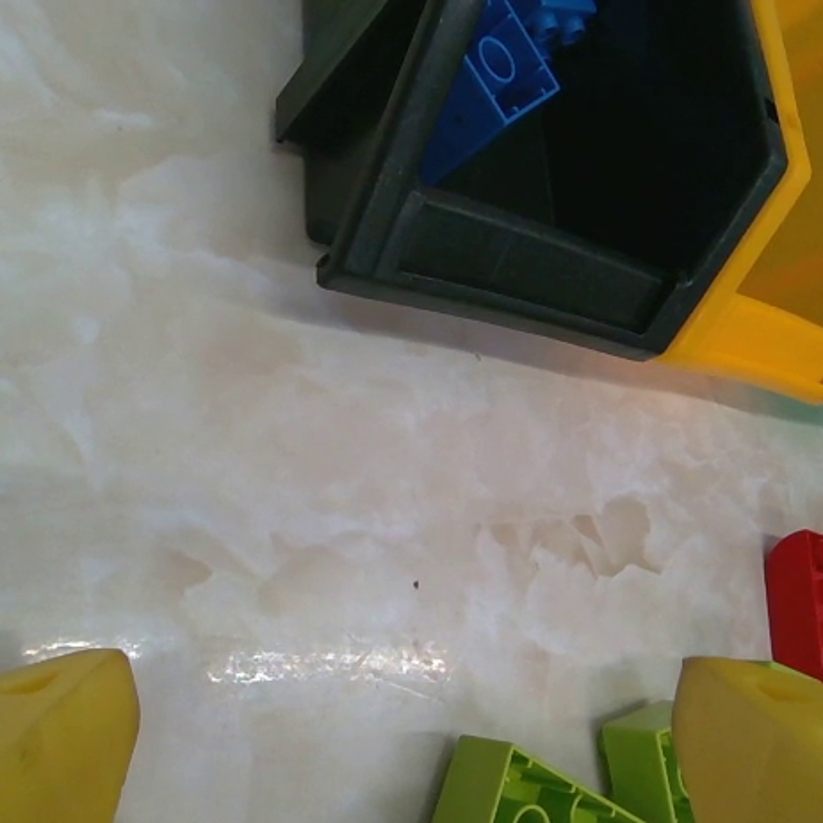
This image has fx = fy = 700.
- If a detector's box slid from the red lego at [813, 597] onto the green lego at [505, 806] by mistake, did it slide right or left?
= left
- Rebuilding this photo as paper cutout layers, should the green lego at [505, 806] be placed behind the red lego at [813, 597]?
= no
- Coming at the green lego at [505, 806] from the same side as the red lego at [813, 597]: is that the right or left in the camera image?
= right
